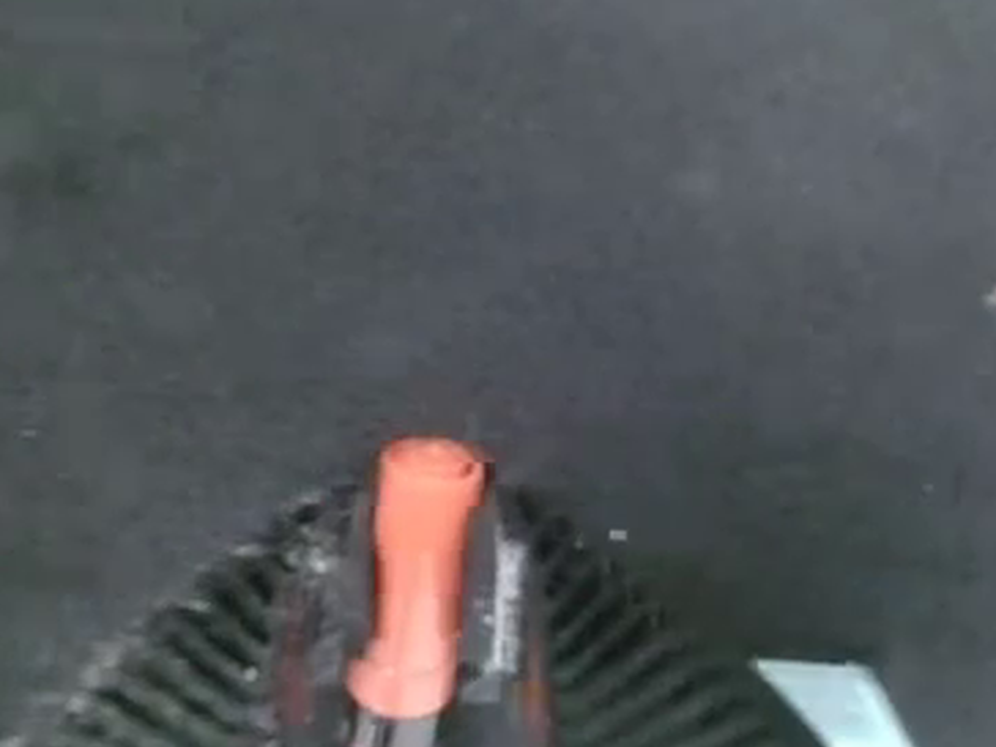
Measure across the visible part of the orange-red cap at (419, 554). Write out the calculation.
Physical span ≈ 2.9 cm
Endpoints: (396, 719), (437, 437)
Span in the image = √((437 - 396)² + (719 - 437)²) = 285 px
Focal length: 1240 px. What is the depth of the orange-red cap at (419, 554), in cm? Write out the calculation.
Distance from the camera = focal length · physical span / span in the image = 1240 · 2.9 / 285 = 12.6 cm
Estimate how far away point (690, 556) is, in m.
0.123
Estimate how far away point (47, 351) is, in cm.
11.6
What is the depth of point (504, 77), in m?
0.108
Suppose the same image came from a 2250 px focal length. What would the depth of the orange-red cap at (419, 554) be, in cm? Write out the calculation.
Distance from the camera = focal length · physical span / span in the image = 2250 · 2.9 / 285 = 22.9 cm
